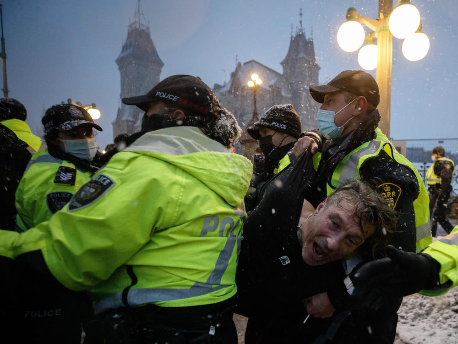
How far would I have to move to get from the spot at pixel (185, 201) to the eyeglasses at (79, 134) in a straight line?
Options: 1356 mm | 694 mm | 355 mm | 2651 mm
694 mm
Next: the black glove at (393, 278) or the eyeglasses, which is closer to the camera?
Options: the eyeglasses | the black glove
the black glove
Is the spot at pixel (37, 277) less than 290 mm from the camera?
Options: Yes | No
No
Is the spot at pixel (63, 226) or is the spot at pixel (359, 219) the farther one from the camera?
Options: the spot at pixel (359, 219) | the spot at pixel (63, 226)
the spot at pixel (359, 219)
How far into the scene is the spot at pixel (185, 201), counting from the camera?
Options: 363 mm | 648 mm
648 mm
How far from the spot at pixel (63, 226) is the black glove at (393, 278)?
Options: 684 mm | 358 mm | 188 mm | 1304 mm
684 mm
